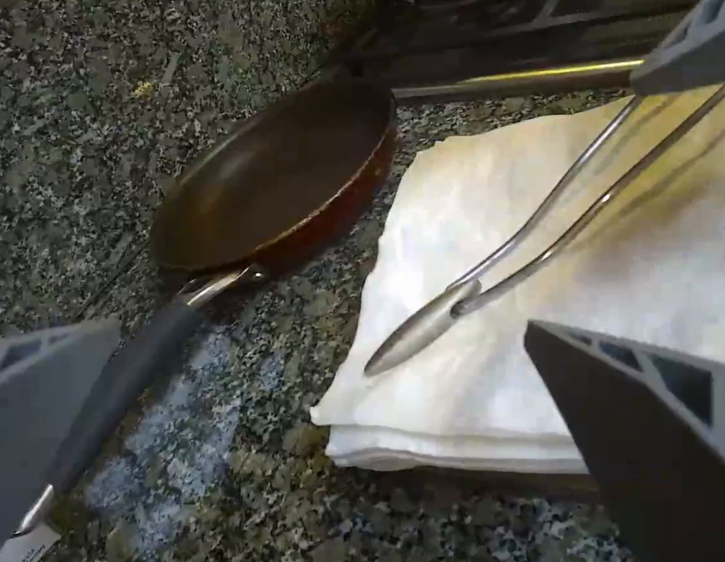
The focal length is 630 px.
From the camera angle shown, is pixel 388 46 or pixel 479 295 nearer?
pixel 479 295

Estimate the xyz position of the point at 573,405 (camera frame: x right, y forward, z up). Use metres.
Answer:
(0.034, 0.104, -0.020)

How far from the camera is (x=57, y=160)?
0.484 m

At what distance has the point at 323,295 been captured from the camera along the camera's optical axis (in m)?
0.381

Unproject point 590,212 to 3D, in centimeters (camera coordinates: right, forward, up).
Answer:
(8.9, 24.4, 2.5)

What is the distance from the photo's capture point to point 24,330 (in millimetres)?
485

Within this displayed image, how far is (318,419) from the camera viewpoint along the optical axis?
0.243 m

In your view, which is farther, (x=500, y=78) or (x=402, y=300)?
(x=500, y=78)

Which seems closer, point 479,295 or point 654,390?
point 654,390

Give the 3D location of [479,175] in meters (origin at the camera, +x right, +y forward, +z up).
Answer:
(0.056, 0.297, 0.048)

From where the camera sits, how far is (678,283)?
0.208 m

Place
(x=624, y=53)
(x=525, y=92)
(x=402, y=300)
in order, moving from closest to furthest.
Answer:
(x=402, y=300), (x=624, y=53), (x=525, y=92)

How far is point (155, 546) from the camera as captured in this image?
0.306 metres

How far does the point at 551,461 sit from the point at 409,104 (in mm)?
361

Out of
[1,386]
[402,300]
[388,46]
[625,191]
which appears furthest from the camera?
[388,46]

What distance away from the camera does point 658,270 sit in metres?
0.216

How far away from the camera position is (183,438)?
0.351 meters

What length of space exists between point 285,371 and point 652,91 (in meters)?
0.252

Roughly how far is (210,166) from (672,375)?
0.473 metres

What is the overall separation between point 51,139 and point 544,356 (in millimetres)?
476

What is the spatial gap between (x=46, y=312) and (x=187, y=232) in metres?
0.145

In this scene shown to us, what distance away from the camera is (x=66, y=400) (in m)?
0.095

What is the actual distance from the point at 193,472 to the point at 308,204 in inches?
7.62
